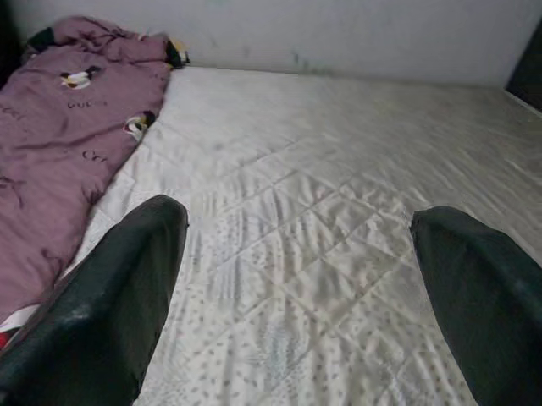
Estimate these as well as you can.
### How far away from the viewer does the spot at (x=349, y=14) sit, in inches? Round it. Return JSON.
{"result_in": 46}

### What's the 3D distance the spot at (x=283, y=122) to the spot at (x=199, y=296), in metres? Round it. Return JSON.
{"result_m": 0.59}

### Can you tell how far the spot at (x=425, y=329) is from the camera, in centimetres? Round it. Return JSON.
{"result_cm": 47}

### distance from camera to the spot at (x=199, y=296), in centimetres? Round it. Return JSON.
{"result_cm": 49}

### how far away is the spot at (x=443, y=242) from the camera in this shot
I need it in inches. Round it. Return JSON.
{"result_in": 3}

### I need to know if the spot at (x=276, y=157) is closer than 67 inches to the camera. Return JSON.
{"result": true}

